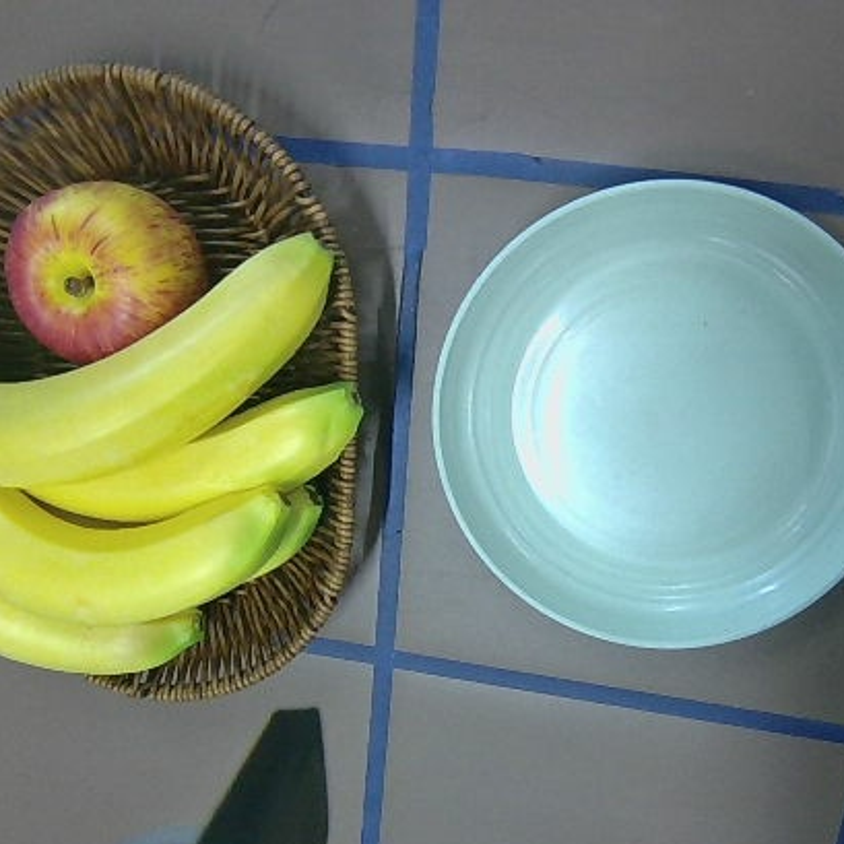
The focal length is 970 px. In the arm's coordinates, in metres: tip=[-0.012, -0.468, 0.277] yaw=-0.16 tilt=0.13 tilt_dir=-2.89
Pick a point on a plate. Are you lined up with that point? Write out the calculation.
Plate: pixel (671, 413)
Spot straight below the gripper: (656, 422)
Error right in the picture ≈ 0.007 m
Error up in the picture ≈ 0.004 m
Picture right, in the arm's axes = (cos(yaw), sin(yaw)) = (cos(-0.16), sin(-0.16)) = (0.987, -0.159)
Picture up, in the arm's axes = (-sin(yaw), cos(yaw)) = (0.159, 0.987)
Move = error right × picture right + error up × picture up = 0.007 × (0.987, -0.159) + 0.004 × (0.159, 0.987) = (0.008, 0.003) m
Goal = tip + move = (-0.012, -0.468) + (0.008, 0.003) = (-0.004, -0.465) m
Length of the move = √(0.008² + 0.003²) = 0.009 m
Lined up (within 0.02 m)? 0.009 < 0.02, so yes
